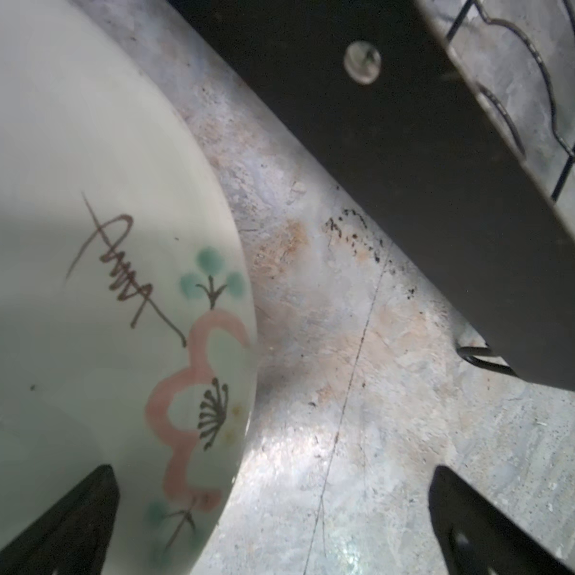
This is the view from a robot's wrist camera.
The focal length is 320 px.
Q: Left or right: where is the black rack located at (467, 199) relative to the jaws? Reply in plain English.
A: The lateral correction needed for the black rack located at (467, 199) is to the right.
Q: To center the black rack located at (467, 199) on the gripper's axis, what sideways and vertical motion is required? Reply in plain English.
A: In the gripper frame, pointing the fingers straight at the black rack located at (467, 199) calls for a shift of 5.1 centimetres to the right and 7.1 centimetres up.
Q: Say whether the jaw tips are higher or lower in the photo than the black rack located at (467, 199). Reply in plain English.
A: The jaw tips are lower in the photo.
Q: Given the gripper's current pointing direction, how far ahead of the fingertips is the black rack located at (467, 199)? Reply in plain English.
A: The black rack located at (467, 199) lies ahead of the gripper tips, along the gripper axis, by 2.2 centimetres.
